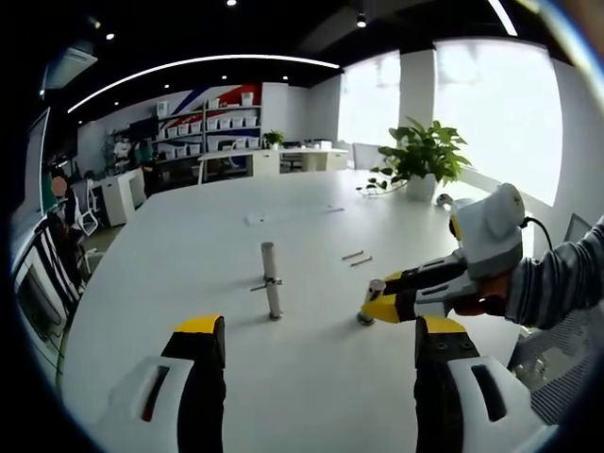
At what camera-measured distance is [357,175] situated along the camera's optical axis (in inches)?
47.33

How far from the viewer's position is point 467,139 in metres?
1.732

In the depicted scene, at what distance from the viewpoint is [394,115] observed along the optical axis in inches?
106.49

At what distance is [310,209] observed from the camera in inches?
24.01

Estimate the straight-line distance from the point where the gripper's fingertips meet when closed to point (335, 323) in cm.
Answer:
14.2

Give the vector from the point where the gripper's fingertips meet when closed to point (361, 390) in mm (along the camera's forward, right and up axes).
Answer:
(40, 44, -106)

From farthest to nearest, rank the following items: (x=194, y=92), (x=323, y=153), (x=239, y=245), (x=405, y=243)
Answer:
(x=194, y=92) → (x=323, y=153) → (x=405, y=243) → (x=239, y=245)

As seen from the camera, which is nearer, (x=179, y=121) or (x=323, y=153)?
(x=323, y=153)

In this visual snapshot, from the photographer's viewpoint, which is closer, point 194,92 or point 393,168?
point 393,168

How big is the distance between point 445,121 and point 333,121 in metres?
2.788

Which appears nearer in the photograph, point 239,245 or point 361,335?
point 361,335

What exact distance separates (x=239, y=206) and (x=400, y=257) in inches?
19.73

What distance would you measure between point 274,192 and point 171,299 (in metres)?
0.579

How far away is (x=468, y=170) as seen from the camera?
184.4 cm

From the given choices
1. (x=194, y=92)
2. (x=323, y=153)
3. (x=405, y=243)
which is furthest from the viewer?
(x=194, y=92)

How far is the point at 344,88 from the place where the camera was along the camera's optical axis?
3.557 m

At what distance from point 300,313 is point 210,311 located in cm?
12.9

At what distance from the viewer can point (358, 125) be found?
350.6 centimetres

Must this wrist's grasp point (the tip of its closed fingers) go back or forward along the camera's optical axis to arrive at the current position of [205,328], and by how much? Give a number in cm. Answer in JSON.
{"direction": "back", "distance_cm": 3.2}

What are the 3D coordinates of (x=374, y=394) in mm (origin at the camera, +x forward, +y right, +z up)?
(149, 60, -169)

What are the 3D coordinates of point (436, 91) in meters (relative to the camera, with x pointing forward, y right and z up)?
(1.807, 1.606, 1.870)

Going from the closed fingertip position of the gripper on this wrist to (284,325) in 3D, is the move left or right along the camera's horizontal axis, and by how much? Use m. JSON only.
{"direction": "left", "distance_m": 0.044}

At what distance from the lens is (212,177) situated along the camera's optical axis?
404.9 cm

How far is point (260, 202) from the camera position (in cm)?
65.4

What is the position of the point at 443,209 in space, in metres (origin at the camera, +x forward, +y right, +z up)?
(0.699, 0.521, 0.088)

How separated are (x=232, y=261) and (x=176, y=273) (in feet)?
0.376

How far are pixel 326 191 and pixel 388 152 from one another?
12.40 inches
